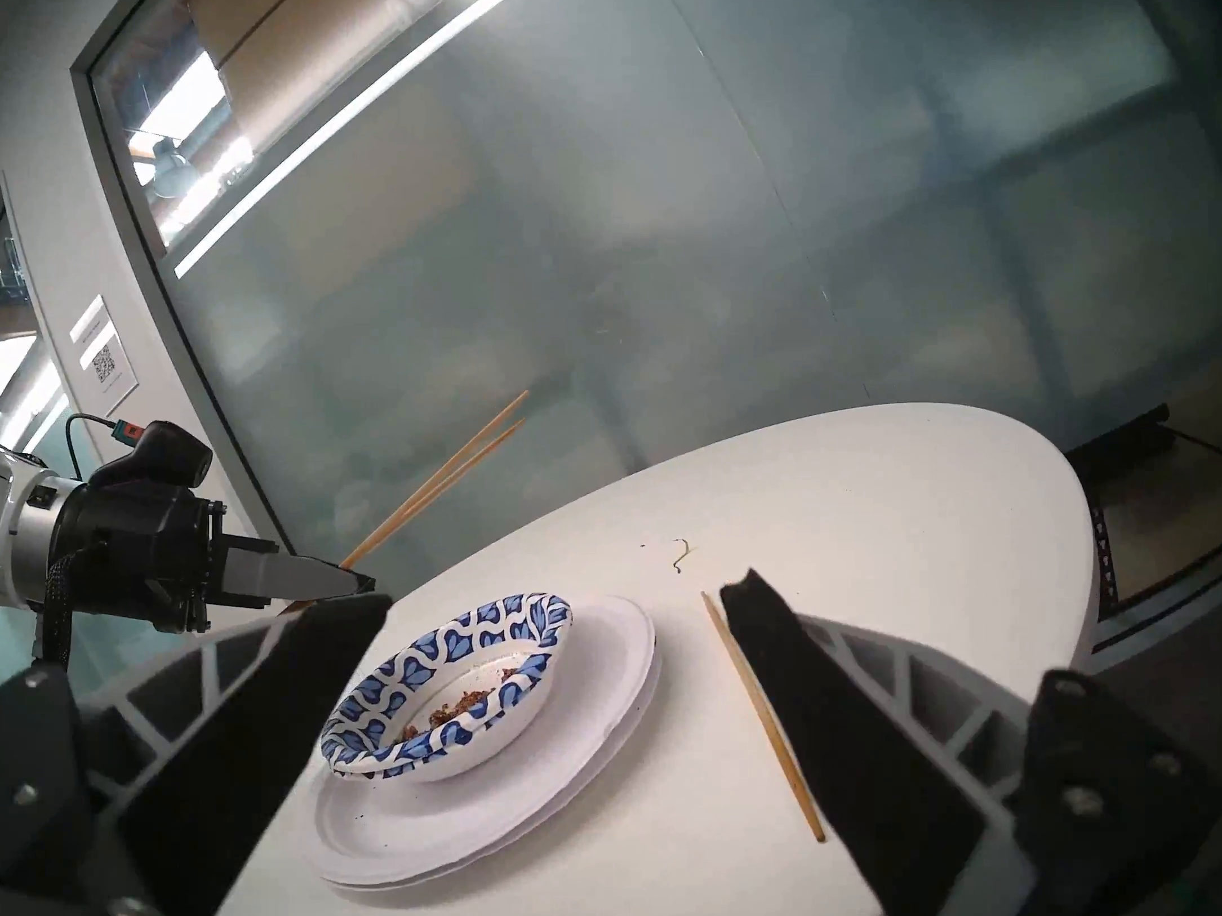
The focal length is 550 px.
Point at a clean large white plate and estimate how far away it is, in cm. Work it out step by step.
Location: (376, 834)
Opposite edges: (316, 870), (653, 651)
Apparent size = √((653 − 316)² + (870 − 651)²) = 402 px
True size ≈ 21.5 cm
Distance = focal length × true size ÷ apparent size = 550 × 21.5 ÷ 402 = 29.4 cm
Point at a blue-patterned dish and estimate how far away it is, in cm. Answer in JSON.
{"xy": [516, 631], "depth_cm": 41.7}
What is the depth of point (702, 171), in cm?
89.9
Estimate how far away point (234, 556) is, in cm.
29.0
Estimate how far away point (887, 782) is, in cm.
6.2
